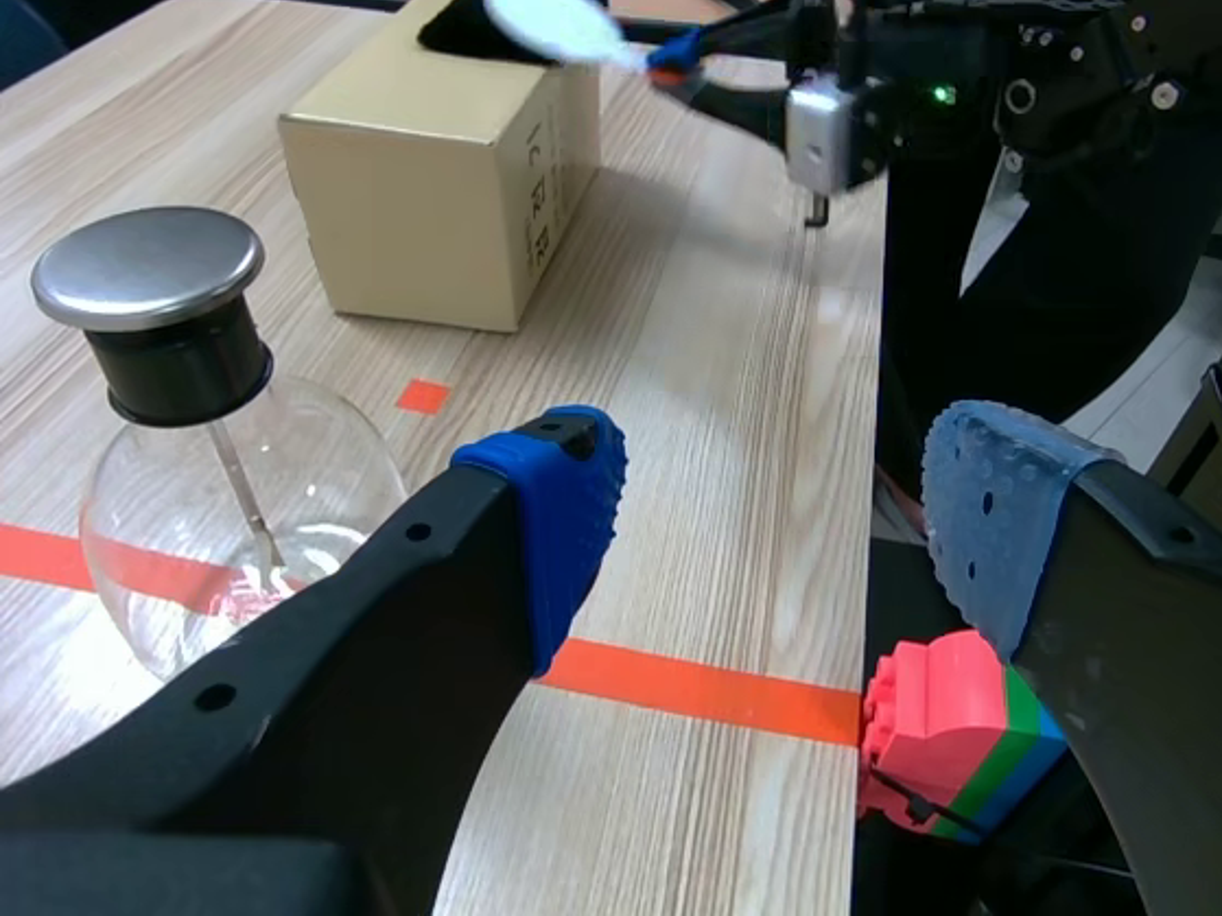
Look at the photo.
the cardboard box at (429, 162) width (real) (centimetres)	14
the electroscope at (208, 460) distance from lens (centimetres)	23
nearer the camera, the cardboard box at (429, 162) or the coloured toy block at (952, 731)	coloured toy block
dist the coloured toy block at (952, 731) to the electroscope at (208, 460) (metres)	0.22
